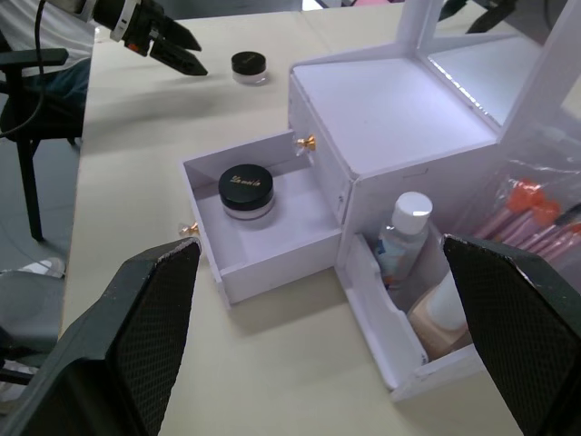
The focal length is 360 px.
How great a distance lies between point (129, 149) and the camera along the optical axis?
431 mm

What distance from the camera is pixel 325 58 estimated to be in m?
0.34

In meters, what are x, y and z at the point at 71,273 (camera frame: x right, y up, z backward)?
(-0.199, -0.053, -0.321)

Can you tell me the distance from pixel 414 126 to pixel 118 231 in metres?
0.29

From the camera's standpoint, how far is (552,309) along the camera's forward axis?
63 mm

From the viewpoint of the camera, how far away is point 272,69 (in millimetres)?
566

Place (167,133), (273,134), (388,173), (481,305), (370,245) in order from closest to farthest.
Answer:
(481,305), (388,173), (370,245), (273,134), (167,133)

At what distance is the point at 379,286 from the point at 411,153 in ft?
0.32

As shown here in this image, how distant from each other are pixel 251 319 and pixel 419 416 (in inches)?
5.74

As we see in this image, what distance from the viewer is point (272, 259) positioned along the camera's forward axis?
27.3 cm

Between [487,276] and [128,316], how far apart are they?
0.08m

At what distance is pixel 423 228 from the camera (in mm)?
239

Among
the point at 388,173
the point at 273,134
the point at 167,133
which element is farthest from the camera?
the point at 167,133

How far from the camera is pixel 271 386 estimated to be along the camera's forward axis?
0.27 m

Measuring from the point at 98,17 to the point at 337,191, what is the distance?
36.3cm

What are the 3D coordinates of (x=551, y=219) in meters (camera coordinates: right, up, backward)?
(0.194, -0.003, -0.261)

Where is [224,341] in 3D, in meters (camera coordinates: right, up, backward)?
(-0.053, -0.101, -0.285)

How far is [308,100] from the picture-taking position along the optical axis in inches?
11.91

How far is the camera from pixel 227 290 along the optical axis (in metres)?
0.28

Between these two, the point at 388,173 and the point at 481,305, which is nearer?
the point at 481,305

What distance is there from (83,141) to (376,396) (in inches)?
16.91

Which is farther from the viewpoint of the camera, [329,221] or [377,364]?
[329,221]

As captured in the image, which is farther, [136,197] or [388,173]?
[136,197]
